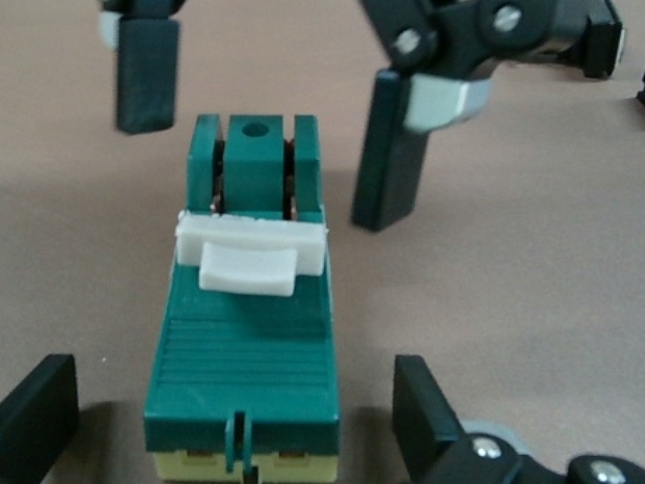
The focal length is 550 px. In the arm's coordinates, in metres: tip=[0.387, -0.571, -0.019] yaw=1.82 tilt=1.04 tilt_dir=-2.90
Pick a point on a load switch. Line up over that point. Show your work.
Load switch: at (243, 337)
Spot straight below the gripper: (233, 388)
Offset right in the image ~ 0.004 m
Offset up in the image ~ -0.011 m (measured parallel to the ground, though from here the point appears above the landing spot)
Image right, in the arm's axes = (cos(yaw), sin(yaw)) = (cos(1.82), sin(1.82)) = (-0.247, 0.969)
Image up, in the arm's axes = (-sin(yaw), cos(yaw)) = (-0.969, -0.247)
Move = offset right * image right + offset up * image up = 0.004 * (-0.247, 0.969) + (-0.011) * (-0.969, -0.247) = (0.010, 0.007) m
Goal = tip + move = (0.387, -0.571) + (0.010, 0.007) = (0.397, -0.564) m
Distance to move = sqrt(0.010**2 + 0.007**2) = 0.012 m
Lined up before the move (within 0.02 m)? 0.012 < 0.02, so yes
